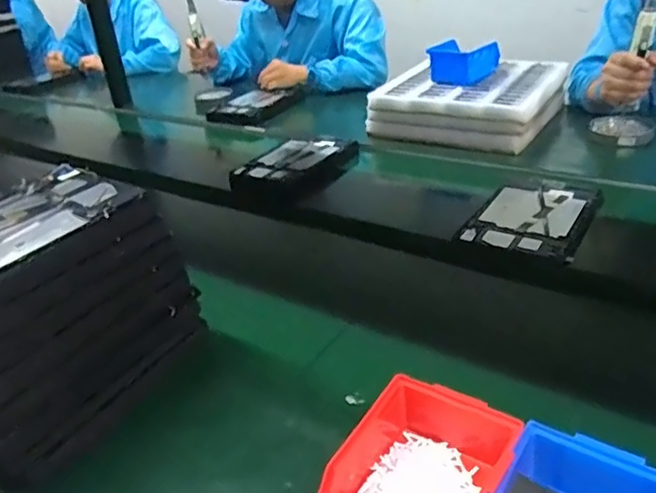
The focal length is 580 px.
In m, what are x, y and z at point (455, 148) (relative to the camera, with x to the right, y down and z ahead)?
(0.264, -0.202, 1.196)

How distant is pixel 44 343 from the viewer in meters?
0.522

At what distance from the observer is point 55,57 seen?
2.068 meters

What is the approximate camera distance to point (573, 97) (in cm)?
129.2

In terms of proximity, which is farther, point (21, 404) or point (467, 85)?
point (467, 85)

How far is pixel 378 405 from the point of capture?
1.646ft

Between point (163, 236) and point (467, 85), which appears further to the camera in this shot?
point (467, 85)

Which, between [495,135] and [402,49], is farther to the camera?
[402,49]

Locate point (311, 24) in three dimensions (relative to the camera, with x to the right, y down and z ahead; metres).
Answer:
(-0.046, -0.625, 1.633)

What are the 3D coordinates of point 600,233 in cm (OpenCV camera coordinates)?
(51.9, -2.4, 110.2)

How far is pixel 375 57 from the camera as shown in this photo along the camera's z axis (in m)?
1.577

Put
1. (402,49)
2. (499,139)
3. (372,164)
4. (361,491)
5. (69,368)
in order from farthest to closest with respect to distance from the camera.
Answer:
(402,49), (372,164), (499,139), (69,368), (361,491)

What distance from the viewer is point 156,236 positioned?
23.32 inches

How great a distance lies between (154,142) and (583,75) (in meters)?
1.565

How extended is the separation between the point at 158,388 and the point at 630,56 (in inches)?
36.96

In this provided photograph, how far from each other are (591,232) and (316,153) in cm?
55.5

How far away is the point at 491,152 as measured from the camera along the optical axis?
1.161 m

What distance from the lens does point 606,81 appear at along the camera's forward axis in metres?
1.057

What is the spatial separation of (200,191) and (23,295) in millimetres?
685

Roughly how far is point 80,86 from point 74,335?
1811 mm

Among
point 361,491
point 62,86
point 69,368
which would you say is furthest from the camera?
point 62,86

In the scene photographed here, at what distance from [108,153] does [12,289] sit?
206.1cm

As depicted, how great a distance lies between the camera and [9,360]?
49.8 centimetres
